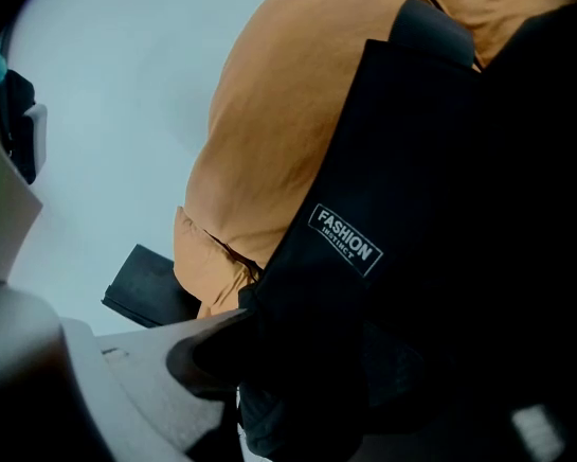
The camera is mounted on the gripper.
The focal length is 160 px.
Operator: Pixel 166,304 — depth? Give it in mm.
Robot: 716 mm.
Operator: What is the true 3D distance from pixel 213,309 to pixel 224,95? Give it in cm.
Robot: 63.9 cm.
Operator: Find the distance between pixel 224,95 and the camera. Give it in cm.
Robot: 14.3 cm.
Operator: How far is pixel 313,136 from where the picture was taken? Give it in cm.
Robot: 13.5 cm.
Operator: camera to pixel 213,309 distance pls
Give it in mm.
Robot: 549 mm.
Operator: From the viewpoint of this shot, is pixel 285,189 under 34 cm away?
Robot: Yes.
